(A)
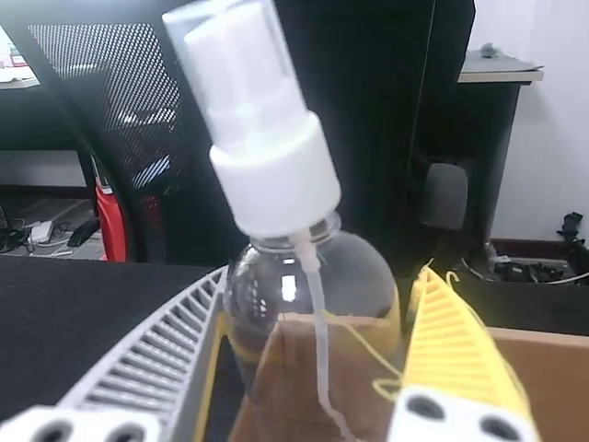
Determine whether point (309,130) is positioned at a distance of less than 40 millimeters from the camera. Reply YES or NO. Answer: NO
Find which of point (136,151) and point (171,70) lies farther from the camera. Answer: point (136,151)
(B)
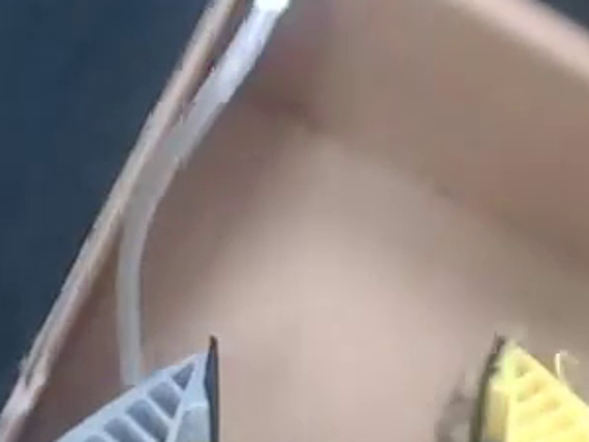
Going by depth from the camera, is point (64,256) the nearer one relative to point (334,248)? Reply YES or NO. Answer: YES
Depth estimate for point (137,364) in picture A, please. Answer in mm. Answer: 90 millimeters
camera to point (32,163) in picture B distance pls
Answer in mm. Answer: 157 millimeters
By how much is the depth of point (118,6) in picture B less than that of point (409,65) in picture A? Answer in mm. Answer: 219 millimeters
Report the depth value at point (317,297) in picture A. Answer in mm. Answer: 104 millimeters
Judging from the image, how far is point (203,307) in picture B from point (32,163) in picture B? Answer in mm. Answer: 41 millimeters
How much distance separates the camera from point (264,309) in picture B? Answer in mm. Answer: 175 millimeters
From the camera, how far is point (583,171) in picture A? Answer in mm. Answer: 1582 millimeters
